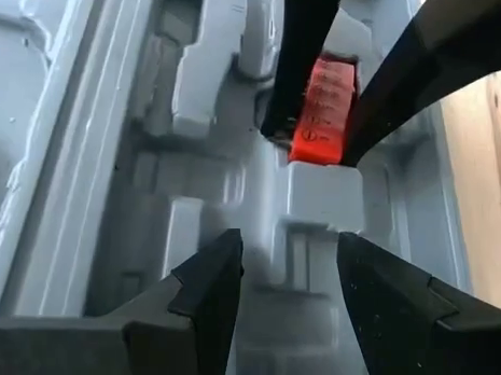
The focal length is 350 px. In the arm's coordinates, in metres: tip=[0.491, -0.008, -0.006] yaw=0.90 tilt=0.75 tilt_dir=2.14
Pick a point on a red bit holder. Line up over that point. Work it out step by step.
Red bit holder: pixel (319, 139)
Where the gripper would land: (288, 245)
Error right in the picture ~ 0.006 m
Error up in the picture ~ 0.031 m
Picture right, in the arm's axes = (cos(yaw), sin(yaw)) = (cos(0.90), sin(0.90)) = (0.622, 0.783)
Picture up, in the arm's axes = (-sin(yaw), cos(yaw)) = (-0.783, 0.622)
Move = error right * picture right + error up * picture up = 0.006 * (0.622, 0.783) + 0.031 * (-0.783, 0.622) = (-0.021, 0.024) m
Goal = tip + move = (0.491, -0.008) + (-0.021, 0.024) = (0.470, 0.016) m
Length of the move = sqrt((-0.021)**2 + 0.024**2) = 0.032 m
Already lined up (within 0.02 m)? 0.032 >= 0.02, so no
